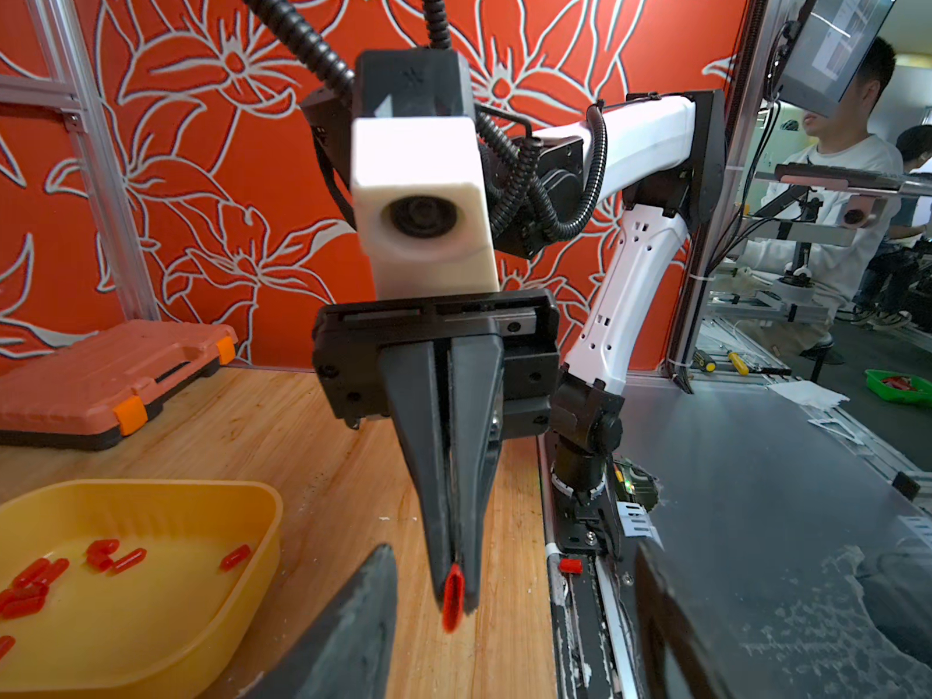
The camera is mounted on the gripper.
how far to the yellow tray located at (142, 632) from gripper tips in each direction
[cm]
30.4cm left, 25.9cm down and 12.3cm forward.
